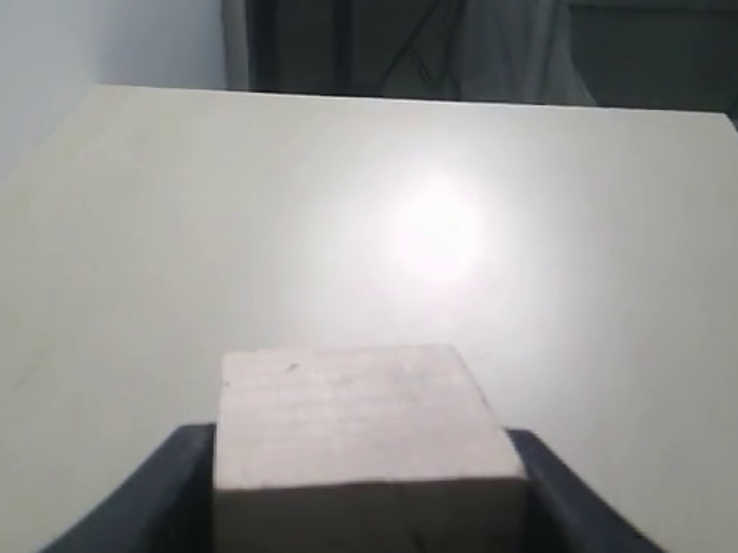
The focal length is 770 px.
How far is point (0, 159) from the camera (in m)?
0.690
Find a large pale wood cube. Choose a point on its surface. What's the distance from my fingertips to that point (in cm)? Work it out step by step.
Where the fingertips would meet: at (365, 483), depth ≈ 12.0 cm
Large pale wood cube: at (369, 478), depth ≈ 9.6 cm
Ahead = object depth − fingertip depth = 9.6 − 12.0 = -2.4 cm
Right of the fingertips ≈ 0.0 cm
Down from the fingertips ≈ -0.7 cm
Straight-line distance = √(ahead² + right² + down²) = √((-2.4)² + 0.0² + (-0.7)²) = 2.5 cm
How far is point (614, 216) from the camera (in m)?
0.658
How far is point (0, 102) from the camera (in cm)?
68.0
